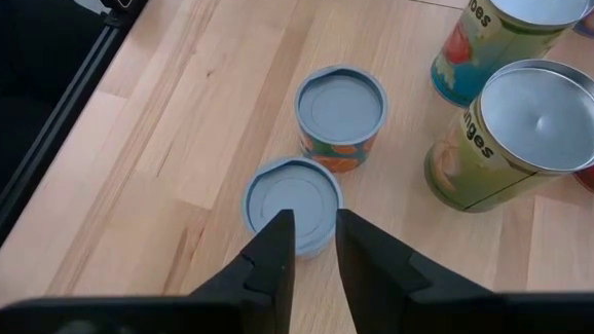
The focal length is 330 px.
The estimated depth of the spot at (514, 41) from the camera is 219 mm.
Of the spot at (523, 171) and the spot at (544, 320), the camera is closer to the spot at (544, 320).
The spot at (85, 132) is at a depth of 356 mm.
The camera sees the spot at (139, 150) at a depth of 345 mm.
